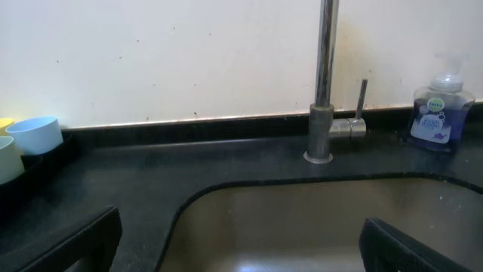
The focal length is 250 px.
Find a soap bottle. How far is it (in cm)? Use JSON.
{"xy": [443, 102], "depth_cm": 39.0}
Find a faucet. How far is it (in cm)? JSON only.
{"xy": [326, 128], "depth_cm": 38.3}
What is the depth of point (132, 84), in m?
0.47
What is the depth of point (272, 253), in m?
0.42
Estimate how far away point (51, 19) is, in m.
0.42
